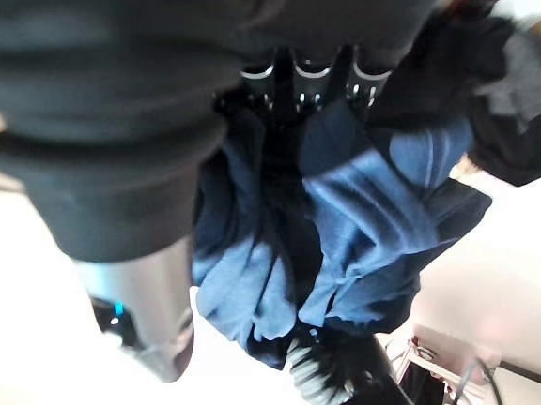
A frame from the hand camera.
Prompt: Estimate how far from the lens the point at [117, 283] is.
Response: Its depth is about 7.4 cm.

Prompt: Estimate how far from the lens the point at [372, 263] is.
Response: Its depth is about 15.4 cm.

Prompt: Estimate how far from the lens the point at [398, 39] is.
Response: Its depth is about 8.2 cm.

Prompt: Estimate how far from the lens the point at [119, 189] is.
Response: Its depth is about 5.8 cm.

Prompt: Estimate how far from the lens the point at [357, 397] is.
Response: Its depth is about 18.9 cm.

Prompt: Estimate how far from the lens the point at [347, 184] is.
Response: Its depth is about 13.4 cm.

